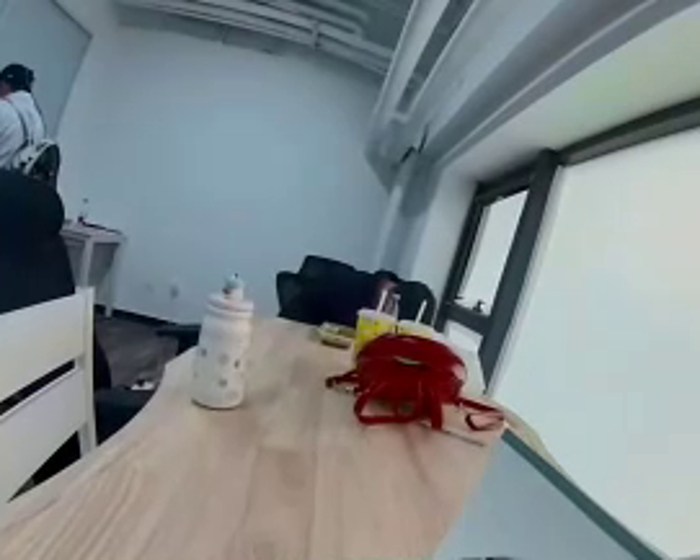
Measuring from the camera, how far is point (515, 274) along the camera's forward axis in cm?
165.2

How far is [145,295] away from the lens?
3506 millimetres

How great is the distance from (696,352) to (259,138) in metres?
3.504

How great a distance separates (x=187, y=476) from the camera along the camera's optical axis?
392mm

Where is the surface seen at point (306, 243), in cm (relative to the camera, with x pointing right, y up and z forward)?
(-37.9, 31.2, 350.4)

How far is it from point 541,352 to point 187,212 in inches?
122.84

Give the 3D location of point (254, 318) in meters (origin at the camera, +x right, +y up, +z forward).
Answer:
(-0.318, -0.122, 1.330)

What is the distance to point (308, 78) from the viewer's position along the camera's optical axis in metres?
3.468

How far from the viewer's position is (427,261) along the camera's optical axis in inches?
101.15

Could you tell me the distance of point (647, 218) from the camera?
3.277 feet

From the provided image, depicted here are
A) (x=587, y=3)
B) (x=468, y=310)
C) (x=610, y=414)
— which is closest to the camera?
(x=610, y=414)

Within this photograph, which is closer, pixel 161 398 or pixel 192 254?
pixel 161 398

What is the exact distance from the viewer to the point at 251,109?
3.465 m

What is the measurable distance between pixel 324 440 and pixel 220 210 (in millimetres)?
3232

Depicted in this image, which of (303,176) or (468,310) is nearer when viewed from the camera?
(468,310)

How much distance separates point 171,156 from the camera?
135.98 inches

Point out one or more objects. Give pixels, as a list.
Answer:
- raised cover (548, 512)

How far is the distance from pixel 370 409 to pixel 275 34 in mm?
3521
